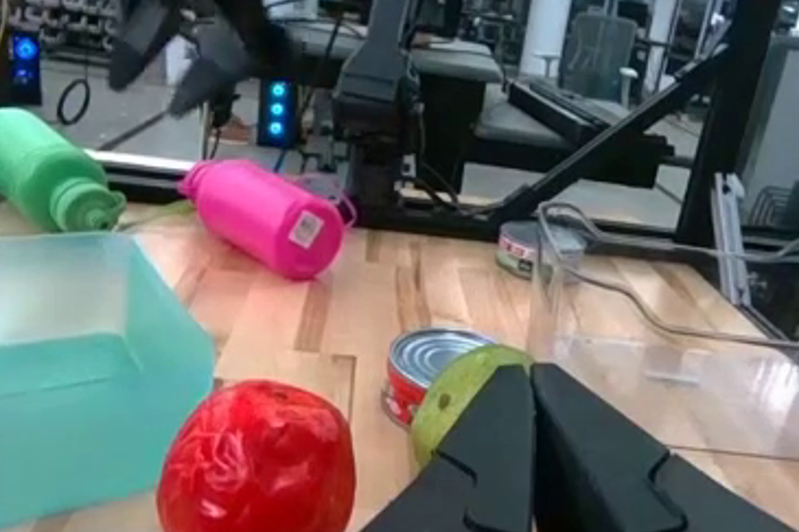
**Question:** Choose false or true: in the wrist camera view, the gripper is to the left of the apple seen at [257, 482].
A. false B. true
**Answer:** A

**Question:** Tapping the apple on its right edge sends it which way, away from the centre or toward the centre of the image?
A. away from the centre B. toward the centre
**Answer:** A

